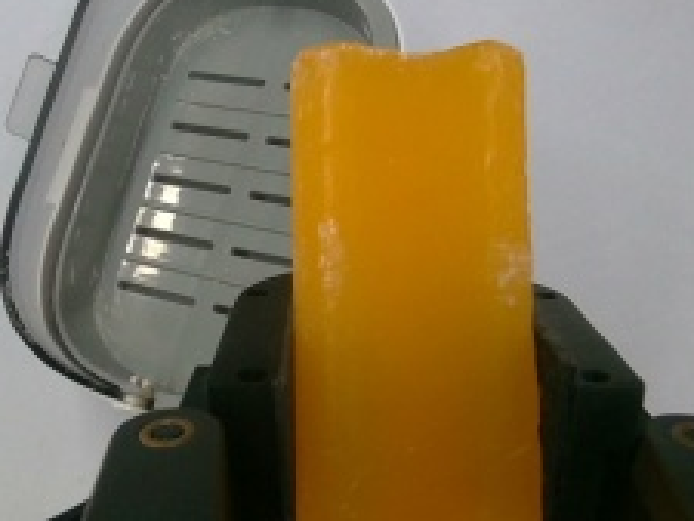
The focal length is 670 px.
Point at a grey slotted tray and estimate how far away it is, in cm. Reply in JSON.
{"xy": [158, 171], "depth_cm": 19.4}
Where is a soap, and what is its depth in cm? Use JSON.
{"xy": [411, 291], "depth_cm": 8.9}
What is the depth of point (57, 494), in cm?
21.3
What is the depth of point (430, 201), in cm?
9.0
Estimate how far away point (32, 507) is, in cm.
21.3
